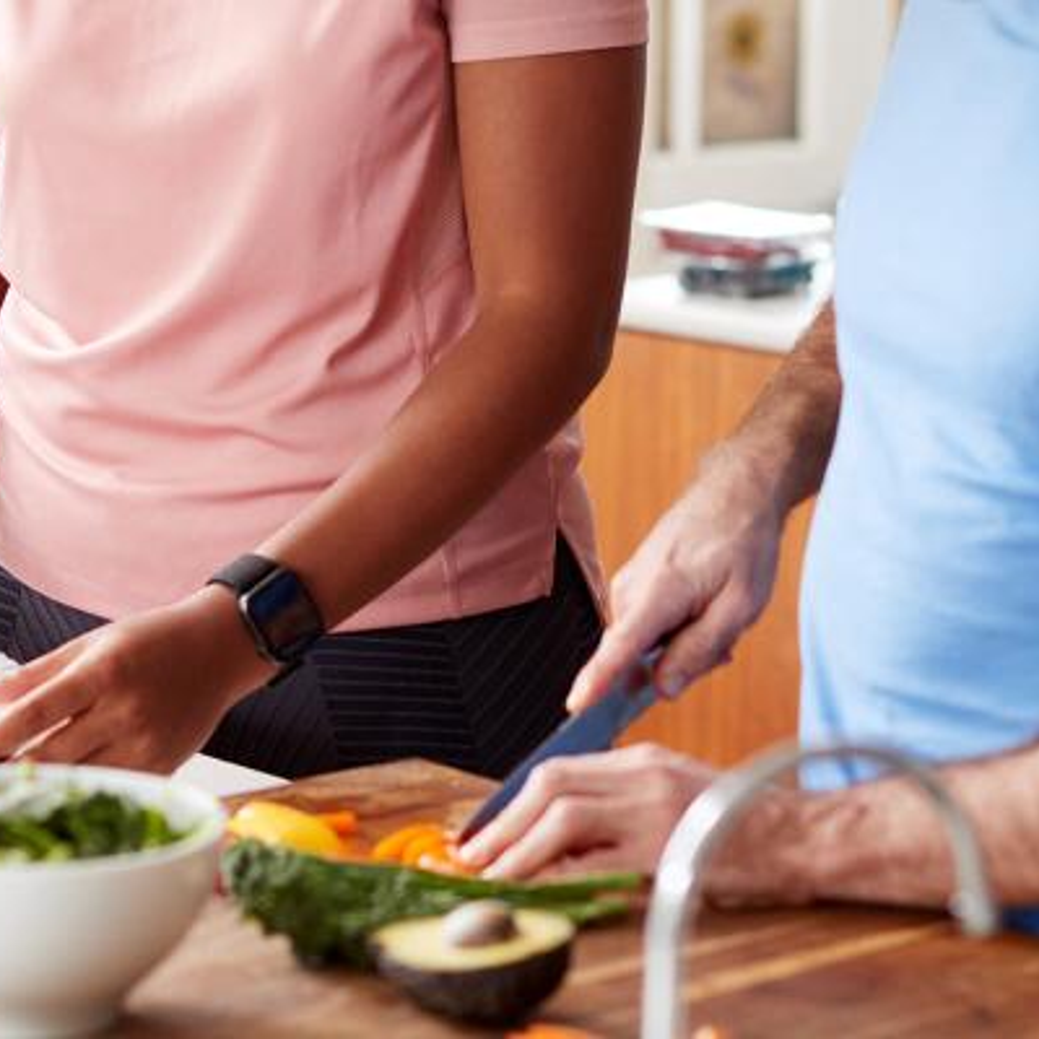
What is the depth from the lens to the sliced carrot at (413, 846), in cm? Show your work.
Opposite edges: (373, 858), (441, 828)
Real span across the view ~ 3.8 cm
Span in pixels = sqrt((441 - 373)**2 + (858 - 828)**2) = 74 px
Focal length ~ 3710 px
Depth = focal length * real span / span in pixels = 3710 * 3.8 / 74 = 190.5 cm
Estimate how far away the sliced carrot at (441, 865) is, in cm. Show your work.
Opposite edges: (415, 866), (471, 870)
Real span across the view ~ 2.8 cm
Span in pixels = sqrt((471 - 415)**2 + (870 - 866)**2) = 56 px
Depth = focal length * real span / span in pixels = 3710 * 2.8 / 56 = 185.5 cm
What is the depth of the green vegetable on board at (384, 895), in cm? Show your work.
Opposite edges: (222, 866), (630, 905)
Real span across the view ~ 18.6 cm
Span in pixels = sqrt((630 - 222)**2 + (905 - 866)**2) = 410 px
Depth = focal length * real span / span in pixels = 3710 * 18.6 / 410 = 168.3 cm
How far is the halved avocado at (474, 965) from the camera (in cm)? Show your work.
Opposite edges: (371, 942), (567, 976)
Real span across the view ~ 8.7 cm
Span in pixels = sqrt((567 - 371)**2 + (976 - 942)**2) = 199 px
Depth = focal length * real span / span in pixels = 3710 * 8.7 / 199 = 162.2 cm
